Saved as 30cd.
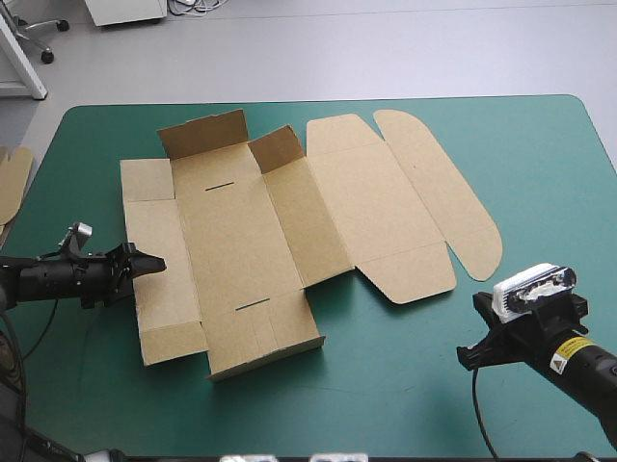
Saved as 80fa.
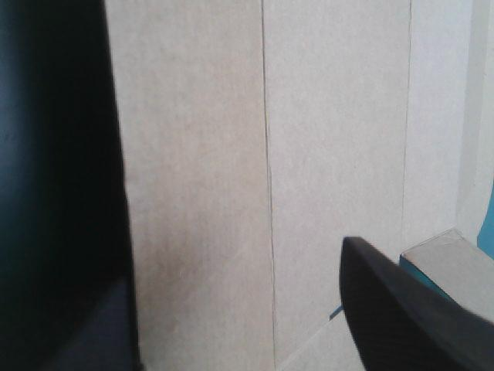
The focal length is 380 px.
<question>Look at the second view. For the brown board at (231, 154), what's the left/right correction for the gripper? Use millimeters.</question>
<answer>7 to the left</answer>
